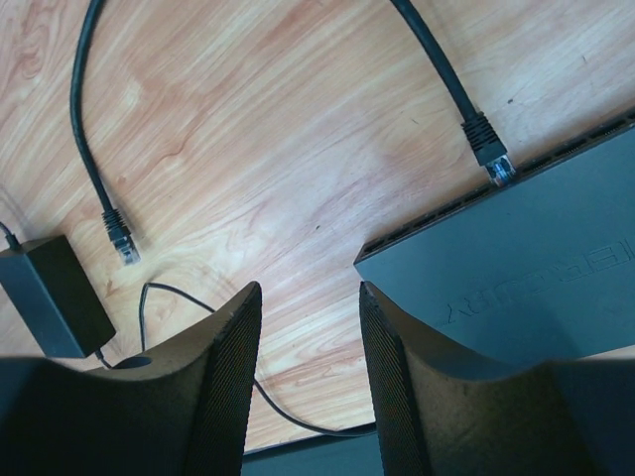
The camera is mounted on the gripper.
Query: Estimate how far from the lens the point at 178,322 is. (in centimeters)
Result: 32.8 cm
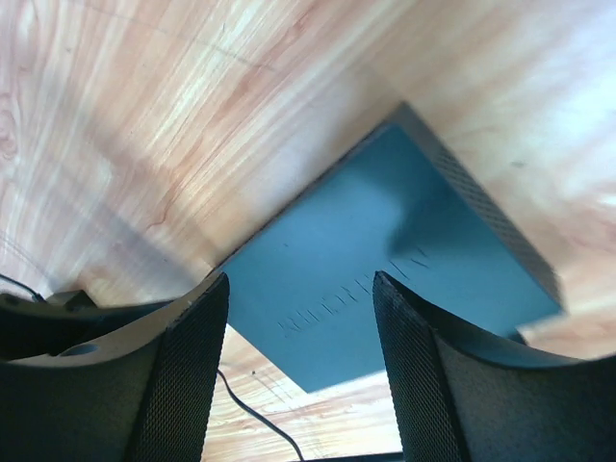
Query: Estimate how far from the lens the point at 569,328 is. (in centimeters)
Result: 17.0 cm
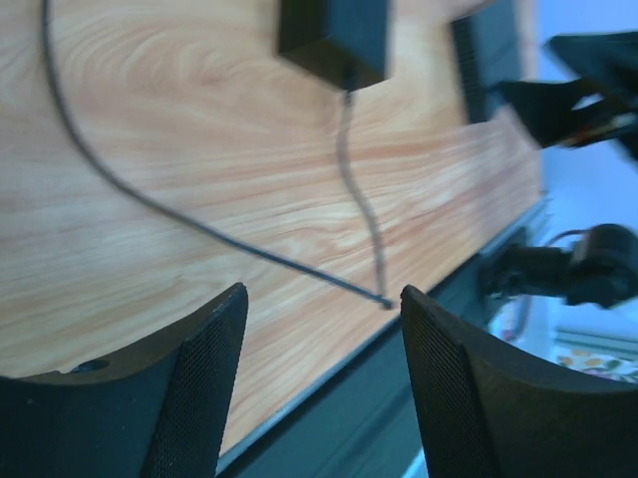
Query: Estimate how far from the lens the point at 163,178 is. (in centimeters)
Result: 15.8 cm
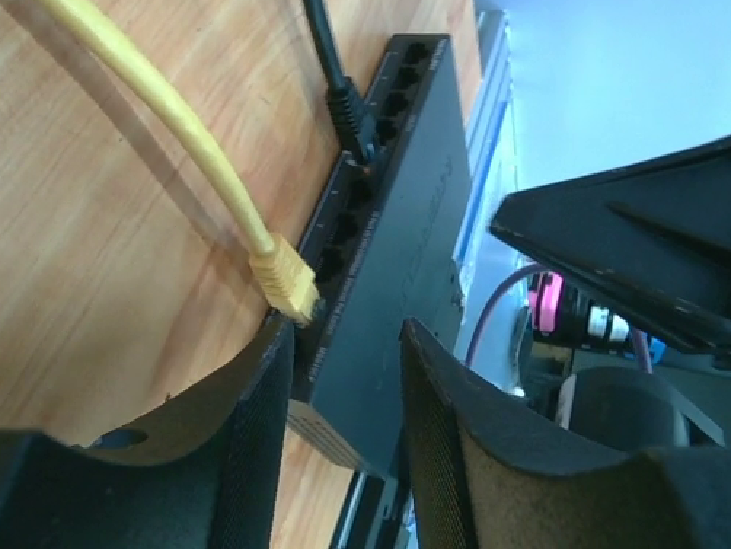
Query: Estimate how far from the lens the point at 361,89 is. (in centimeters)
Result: 21.7 cm
